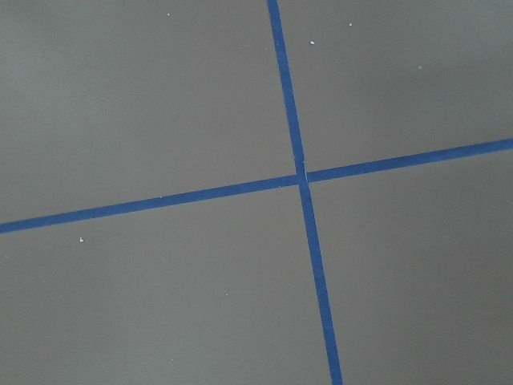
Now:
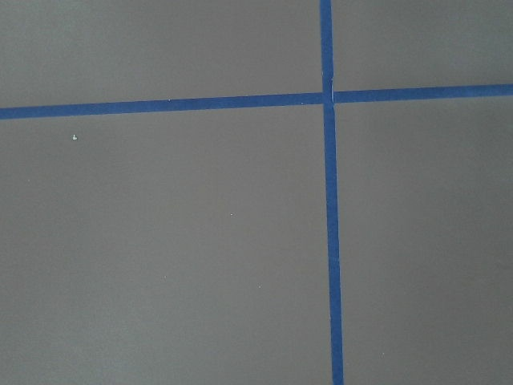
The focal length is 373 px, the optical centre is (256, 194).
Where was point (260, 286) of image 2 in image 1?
[261, 361]
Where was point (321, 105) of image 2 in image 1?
[297, 185]
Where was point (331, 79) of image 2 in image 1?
[303, 161]
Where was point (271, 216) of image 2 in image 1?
[264, 292]
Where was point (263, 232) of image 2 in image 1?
[258, 308]
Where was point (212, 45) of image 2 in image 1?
[193, 144]
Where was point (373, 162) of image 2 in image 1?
[352, 232]
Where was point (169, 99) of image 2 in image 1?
[160, 196]
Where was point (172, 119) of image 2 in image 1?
[165, 214]
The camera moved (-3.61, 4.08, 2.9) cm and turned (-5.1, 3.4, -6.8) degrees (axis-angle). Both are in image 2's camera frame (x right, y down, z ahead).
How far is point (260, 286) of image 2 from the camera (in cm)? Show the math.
In image 1: (261, 361)
Lens distortion: small
Corrected for the turn = (261, 361) rotated by (5.1, -3.4, 6.8) degrees = (222, 321)
Disparity in x = 222 - 260 = -38 px
Pixels from centre = 222 - 256 = -34 px
Depth = (focal length · move right - pixels from centre · move ahead) / disparity = (373 · (-3.61) - (-34) · 2.9) / (-38) = (-1346.53 - (-98.6)) / (-38) = -1247.93 / (-38) = 32.8 cm
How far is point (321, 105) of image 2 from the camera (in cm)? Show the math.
In image 1: (297, 185)
Lens distortion: small
Corrected for the turn = (297, 185) rotated by (5.1, -3.4, 6.8) degrees = (278, 155)
Disparity in y = 155 - 105 = 50 px
Pixels from centre = 155 - 194 = -39 px
Depth = (focal length · move down - pixels from centre · move ahead) / disparity = (373 · 4.08 - (-39) · 2.9) / 50 = (1521.84 - (-113.1)) / 50 = 1634.94 / 50 = 32.7 cm
